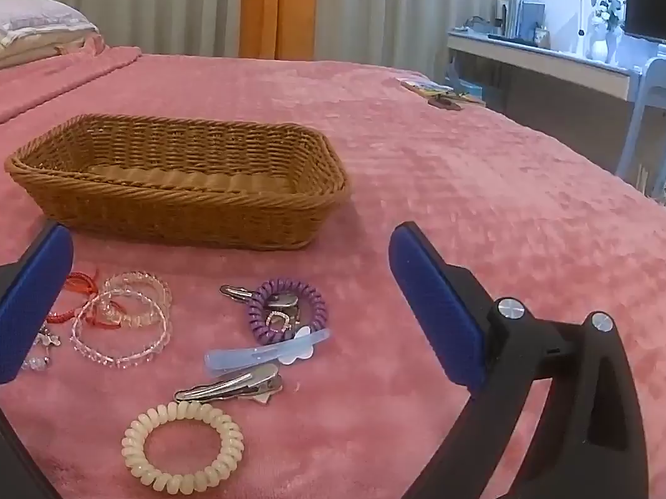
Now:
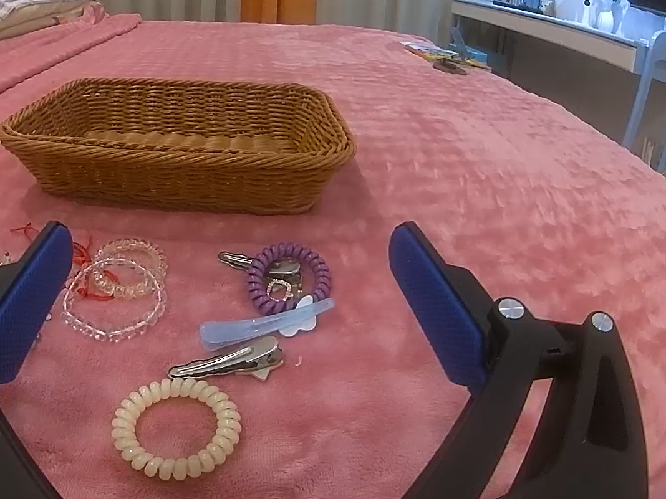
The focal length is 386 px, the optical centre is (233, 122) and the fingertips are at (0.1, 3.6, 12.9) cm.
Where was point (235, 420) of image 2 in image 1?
[238, 440]
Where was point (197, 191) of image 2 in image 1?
[200, 227]
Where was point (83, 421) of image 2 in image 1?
[95, 441]
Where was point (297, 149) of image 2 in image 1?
[295, 189]
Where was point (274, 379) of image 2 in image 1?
[274, 403]
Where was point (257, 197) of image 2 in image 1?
[257, 234]
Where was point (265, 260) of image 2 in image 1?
[265, 293]
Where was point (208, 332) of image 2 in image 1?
[212, 359]
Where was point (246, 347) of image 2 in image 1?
[248, 373]
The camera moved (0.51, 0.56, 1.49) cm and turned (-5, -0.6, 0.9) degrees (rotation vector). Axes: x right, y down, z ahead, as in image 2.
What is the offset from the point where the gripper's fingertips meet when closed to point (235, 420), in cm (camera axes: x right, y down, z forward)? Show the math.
Match in image 1: (238, 440)
Lens distortion: too large to triangulate
Depth ≈ 12.9 cm
Right of the camera ≈ 0.1 cm
Down from the camera ≈ 12.9 cm
Offset = (right, down, depth) − fingertips = (0.1, 12.9, 12.9) − (0.1, 3.6, 12.9) = (0.0, 9.3, 0.0) cm
Between the fingers? no
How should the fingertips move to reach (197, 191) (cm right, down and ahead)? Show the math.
Match in image 1: (200, 227)
Lens distortion: too large to triangulate
Depth ≈ 28.0 cm
Right of the camera = (x − centre x) × depth / focal length = (197 − 233) × 28.0 / 386 = -2.6 cm
Down from the camera = (y − centre y) × depth / focal length = (191 − 122) × 28.0 / 386 = 5.0 cm
Offset = (right, down, depth) − fingertips = (-2.6, 5.0, 28.0) − (0.1, 3.6, 12.9) = (-2.7, 1.4, 15.1) cm
Between the fingers? no
